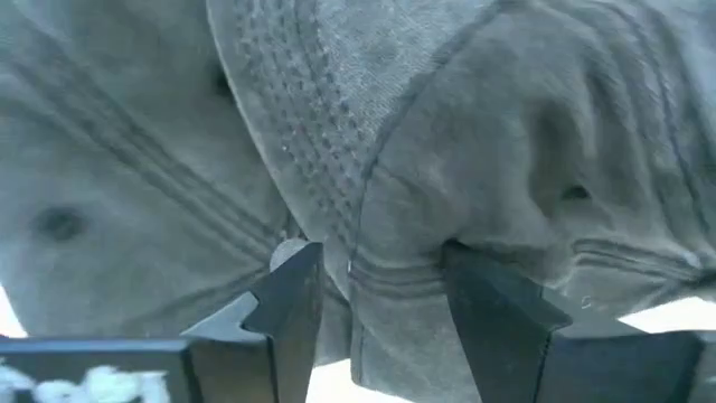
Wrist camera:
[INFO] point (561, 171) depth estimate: 10.5 cm.
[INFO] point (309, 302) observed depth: 8.1 cm.
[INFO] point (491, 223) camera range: 10.4 cm.
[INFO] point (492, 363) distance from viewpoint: 7.7 cm.
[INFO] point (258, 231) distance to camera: 12.2 cm.
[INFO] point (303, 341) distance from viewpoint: 7.7 cm.
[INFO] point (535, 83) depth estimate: 9.4 cm.
